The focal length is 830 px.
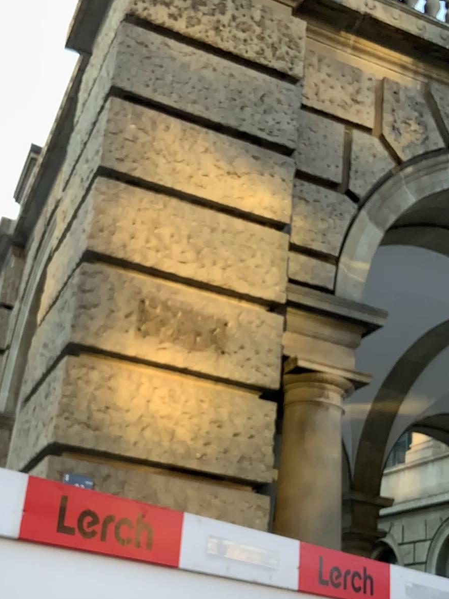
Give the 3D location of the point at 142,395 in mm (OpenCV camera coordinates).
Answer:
(-408, 477, 4068)

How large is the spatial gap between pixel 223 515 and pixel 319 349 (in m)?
1.28

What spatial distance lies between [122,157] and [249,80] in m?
1.05

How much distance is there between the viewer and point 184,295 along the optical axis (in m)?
4.37

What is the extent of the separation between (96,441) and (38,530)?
203cm

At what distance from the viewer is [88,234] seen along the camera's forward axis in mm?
4310

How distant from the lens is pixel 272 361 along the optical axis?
175 inches

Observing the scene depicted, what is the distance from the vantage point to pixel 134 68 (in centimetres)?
480

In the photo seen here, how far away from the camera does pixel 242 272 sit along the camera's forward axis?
180 inches

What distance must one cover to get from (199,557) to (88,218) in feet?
8.24

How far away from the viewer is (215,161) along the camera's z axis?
4.76 m

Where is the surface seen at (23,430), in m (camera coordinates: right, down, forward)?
(-1.03, 0.67, 4.15)

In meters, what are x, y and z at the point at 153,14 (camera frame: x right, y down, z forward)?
(-0.41, -1.65, 4.95)

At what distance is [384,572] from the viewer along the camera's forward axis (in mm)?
2817

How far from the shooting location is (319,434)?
15.3 feet

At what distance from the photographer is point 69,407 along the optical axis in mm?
3965
